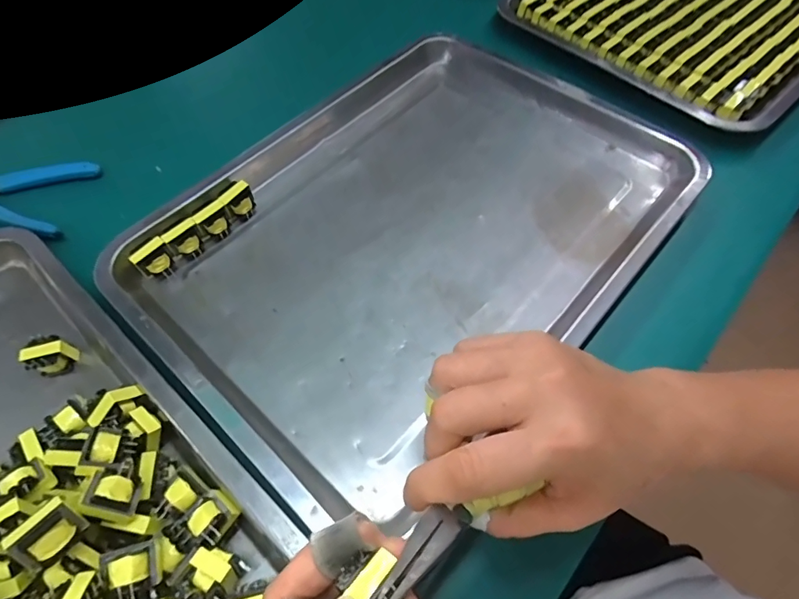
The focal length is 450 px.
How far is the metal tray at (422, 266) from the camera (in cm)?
34.2
